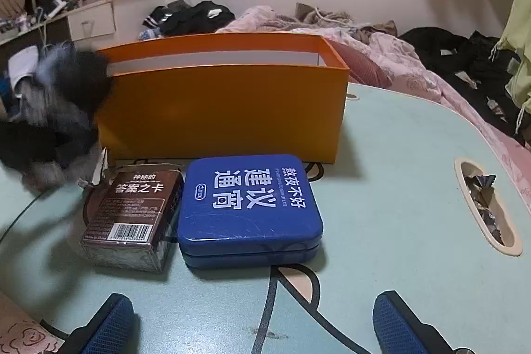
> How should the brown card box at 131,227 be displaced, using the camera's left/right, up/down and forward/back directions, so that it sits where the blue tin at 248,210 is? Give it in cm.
5.4 right; 0.8 up; 0.4 forward
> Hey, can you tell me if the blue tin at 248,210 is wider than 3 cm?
Yes
